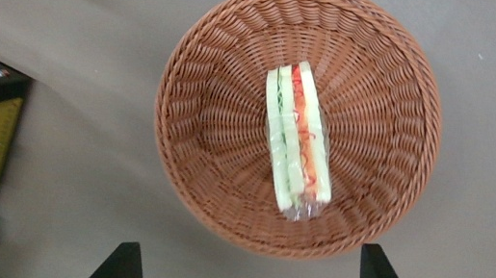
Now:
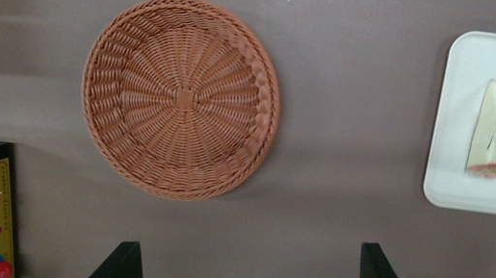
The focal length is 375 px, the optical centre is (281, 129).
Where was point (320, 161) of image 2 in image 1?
[416, 252]
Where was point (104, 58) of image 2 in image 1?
[216, 32]
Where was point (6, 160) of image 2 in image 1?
[17, 101]
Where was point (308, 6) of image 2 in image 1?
out of view
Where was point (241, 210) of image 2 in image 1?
[296, 268]
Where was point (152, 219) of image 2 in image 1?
[182, 238]
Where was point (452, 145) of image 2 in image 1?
out of view
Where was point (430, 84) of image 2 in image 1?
out of view
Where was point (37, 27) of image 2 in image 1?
out of view
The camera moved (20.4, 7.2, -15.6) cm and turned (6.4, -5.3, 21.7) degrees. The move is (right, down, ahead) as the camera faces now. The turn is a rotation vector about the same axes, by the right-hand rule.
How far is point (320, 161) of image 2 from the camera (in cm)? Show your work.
In image 1: (416, 252)
Lens distortion: small
Without the rotation = (416, 252) rotated by (-6.4, 5.3, -21.7) degrees = (510, 234)
Disparity in x = 510 - 320 = 190 px
Pixels from centre = 510 - 281 = 229 px
Depth = (focal length * move right - pixels from centre * move ahead) / disparity = (375 * 20.4 - 229 * (-15.6)) / 190 = (7650 - (-3572.4)) / 190 = 11222.4 / 190 = 59.1 cm
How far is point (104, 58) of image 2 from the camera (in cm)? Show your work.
In image 1: (216, 32)
Lens distortion: small
Without the rotation = (216, 32) rotated by (-6.4, 5.3, -21.7) degrees = (229, 99)
Disparity in x = 229 - 104 = 125 px
Pixels from centre = 229 - 281 = -52 px
Depth = (focal length * move right - pixels from centre * move ahead) / disparity = (375 * 20.4 - (-52) * (-15.6)) / 125 = (7650 - 811.2) / 125 = 6838.8 / 125 = 54.7 cm
